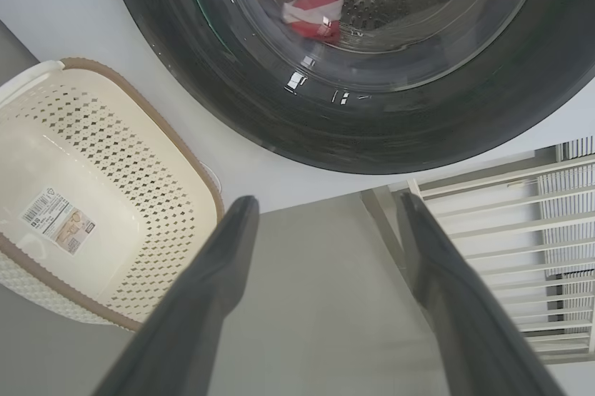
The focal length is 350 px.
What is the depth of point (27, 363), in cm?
37.9
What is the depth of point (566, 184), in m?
1.598
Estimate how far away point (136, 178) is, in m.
0.520
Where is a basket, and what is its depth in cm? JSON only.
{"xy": [71, 199], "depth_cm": 46.7}
